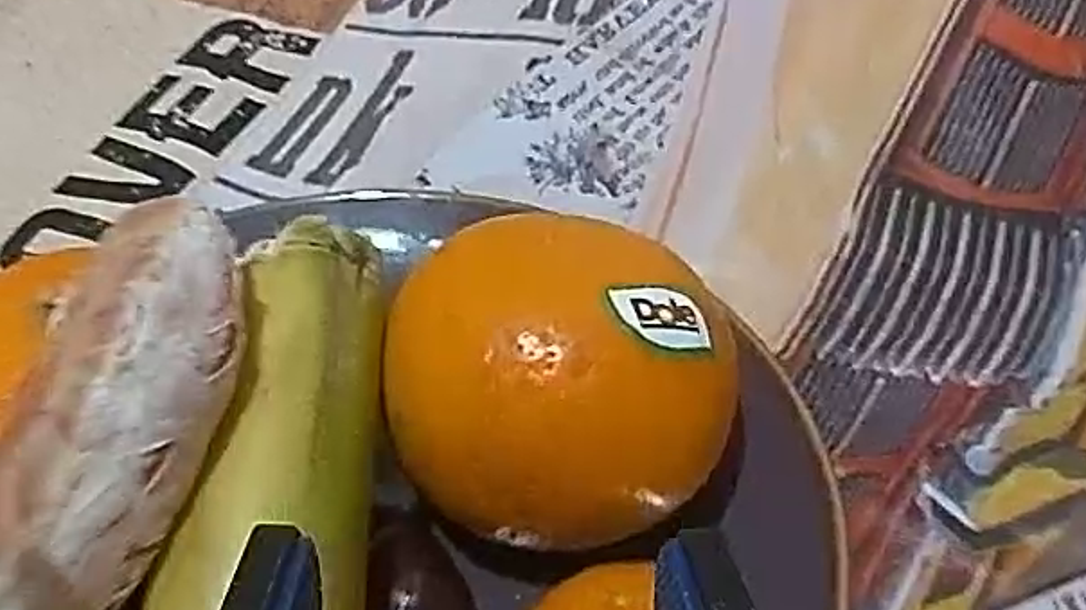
**how far is the corn cob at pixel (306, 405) from the camera along each axis (x right, y down, z forward)? give three numbers in centimetres.**
[-2.8, 1.8, 18.2]

